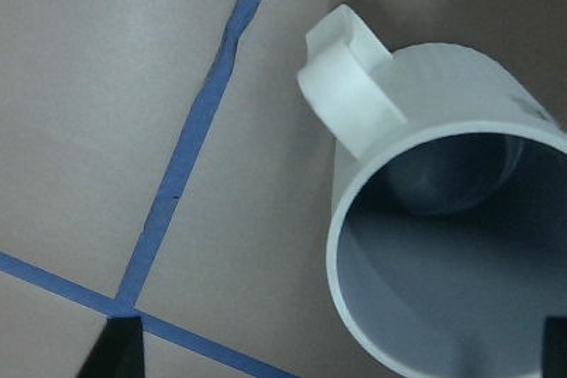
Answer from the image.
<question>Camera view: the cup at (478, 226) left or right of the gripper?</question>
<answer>right</answer>
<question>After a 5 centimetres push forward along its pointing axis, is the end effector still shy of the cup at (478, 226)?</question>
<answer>yes</answer>
